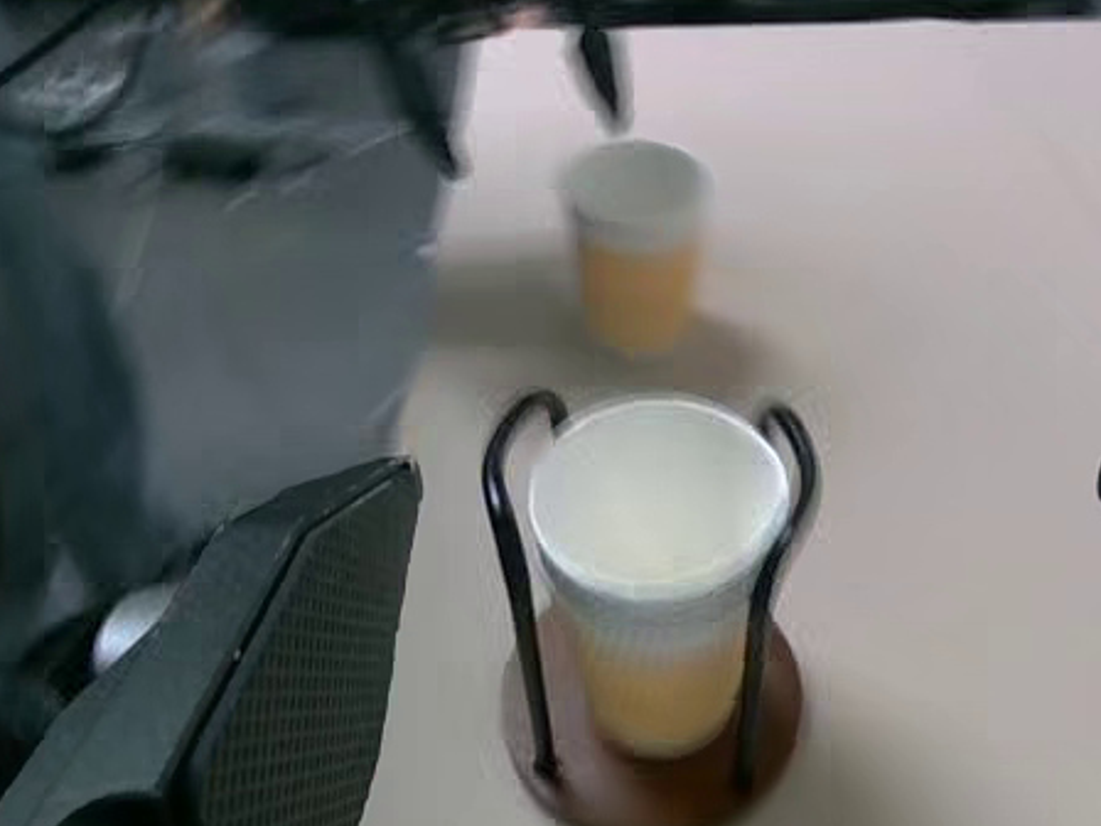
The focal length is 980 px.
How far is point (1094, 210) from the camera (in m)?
0.56
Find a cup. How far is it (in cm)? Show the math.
Location: (632, 190)
Opposite edges: (635, 141), (635, 355)
Apparent span = 355 - 141 = 214 px
Actual span: about 9.9 cm
Distance = focal length * actual span / apparent span = 980 * 9.9 / 214 = 45.3 cm
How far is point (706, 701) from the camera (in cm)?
28.7
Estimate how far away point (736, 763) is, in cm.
30.1
